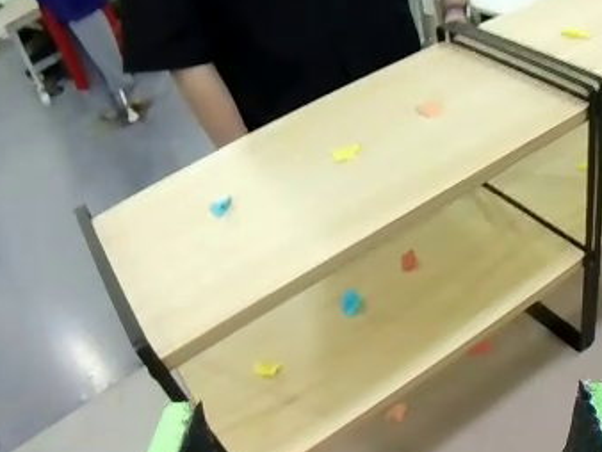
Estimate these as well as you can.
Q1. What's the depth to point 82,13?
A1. 276.6 centimetres

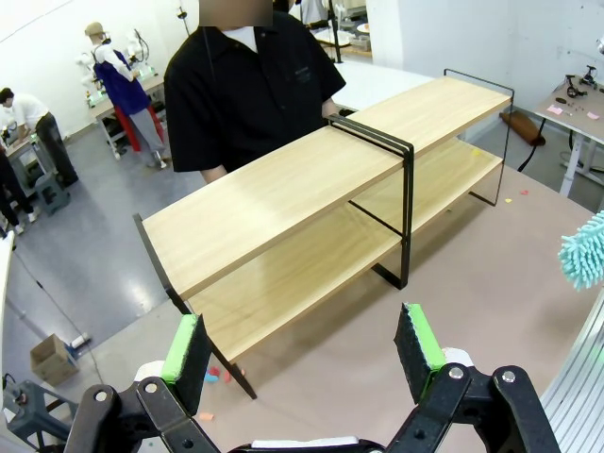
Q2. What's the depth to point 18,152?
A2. 255.9 centimetres

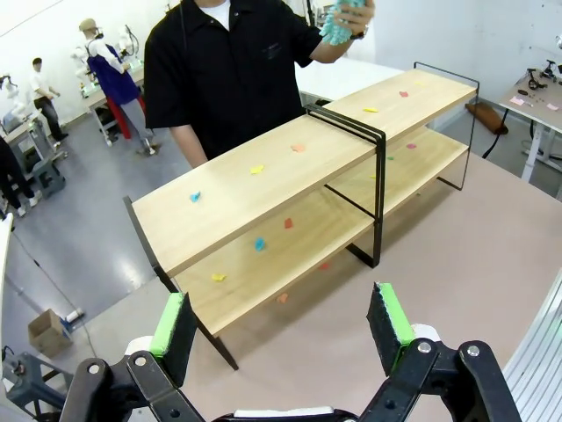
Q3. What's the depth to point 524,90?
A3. 155.8 centimetres

